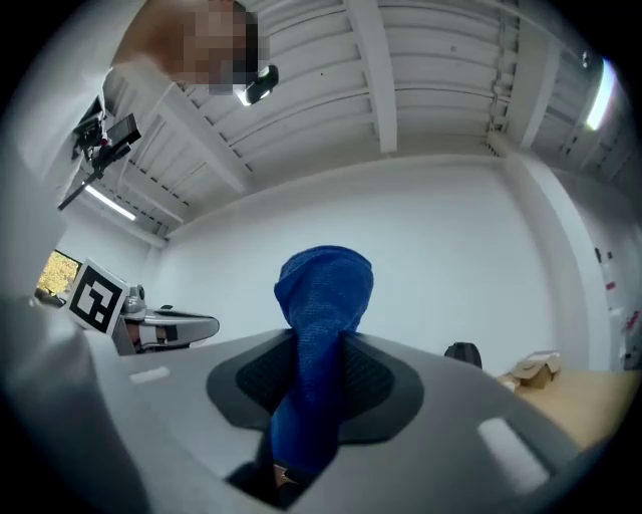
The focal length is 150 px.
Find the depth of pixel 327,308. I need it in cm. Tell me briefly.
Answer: From the lens, pixel 327,308 is about 10.0 centimeters away.
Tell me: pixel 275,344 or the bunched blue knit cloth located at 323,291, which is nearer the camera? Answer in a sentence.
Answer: Pixel 275,344 and the bunched blue knit cloth located at 323,291 differ in depth, and the closer of them is pixel 275,344.
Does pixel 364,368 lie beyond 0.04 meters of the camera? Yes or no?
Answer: yes
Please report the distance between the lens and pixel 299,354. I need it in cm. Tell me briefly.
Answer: Looking through the camera, pixel 299,354 is about 9.2 centimeters away.
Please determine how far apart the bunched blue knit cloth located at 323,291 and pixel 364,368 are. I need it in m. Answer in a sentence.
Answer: The vector from the bunched blue knit cloth located at 323,291 to pixel 364,368 has a length of 0.054 meters.
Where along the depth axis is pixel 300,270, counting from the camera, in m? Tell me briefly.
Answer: In camera coordinates, pixel 300,270 has a depth of 0.108 meters.
